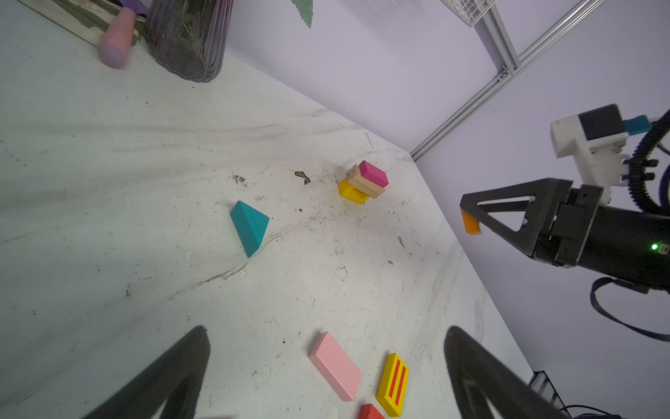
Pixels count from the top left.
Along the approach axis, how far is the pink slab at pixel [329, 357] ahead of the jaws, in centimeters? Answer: 9.8
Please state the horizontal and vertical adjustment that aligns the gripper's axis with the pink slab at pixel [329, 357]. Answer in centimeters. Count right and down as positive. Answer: 0.2, 16.1
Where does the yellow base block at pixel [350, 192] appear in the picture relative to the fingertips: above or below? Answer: above
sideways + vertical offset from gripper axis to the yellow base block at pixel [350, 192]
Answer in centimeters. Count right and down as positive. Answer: 4.6, 9.6
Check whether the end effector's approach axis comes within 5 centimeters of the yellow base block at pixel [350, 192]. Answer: no
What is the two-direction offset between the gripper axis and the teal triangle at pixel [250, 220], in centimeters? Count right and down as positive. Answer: -8.6, 4.5
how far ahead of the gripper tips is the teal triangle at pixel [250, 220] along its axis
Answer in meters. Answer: 0.171
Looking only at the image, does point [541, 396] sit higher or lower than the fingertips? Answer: lower
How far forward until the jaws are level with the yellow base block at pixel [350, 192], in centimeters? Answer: 36.0
